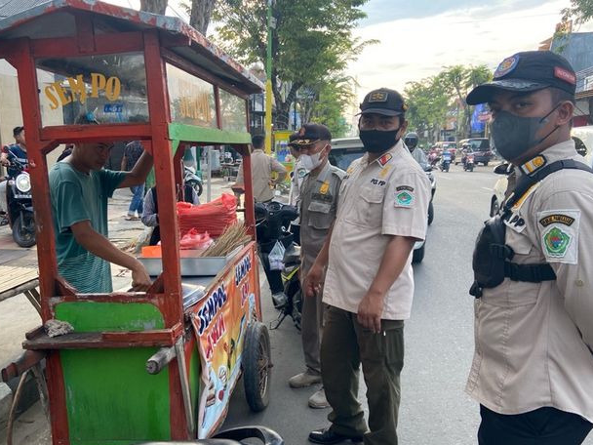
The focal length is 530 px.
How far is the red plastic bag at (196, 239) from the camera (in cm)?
355.7
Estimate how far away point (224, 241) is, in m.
3.553
